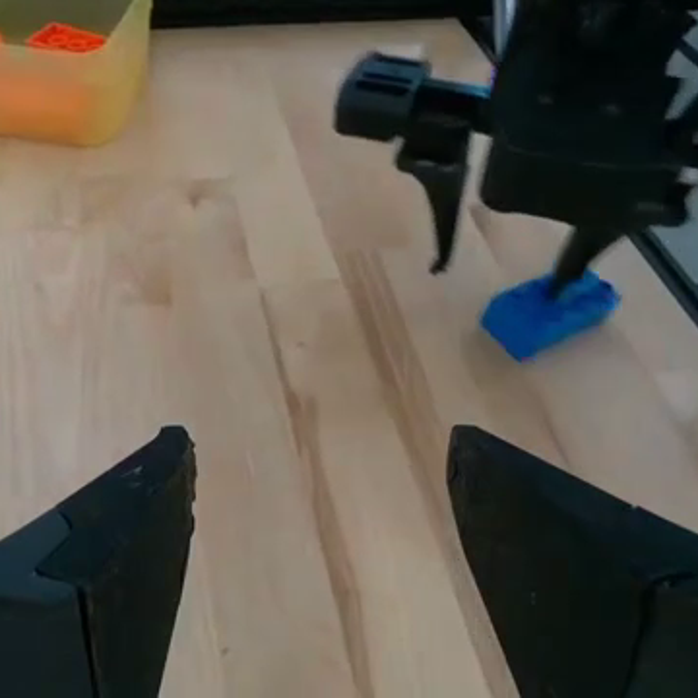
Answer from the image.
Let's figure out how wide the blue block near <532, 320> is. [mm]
33 mm
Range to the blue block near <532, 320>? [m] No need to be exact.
0.31 m
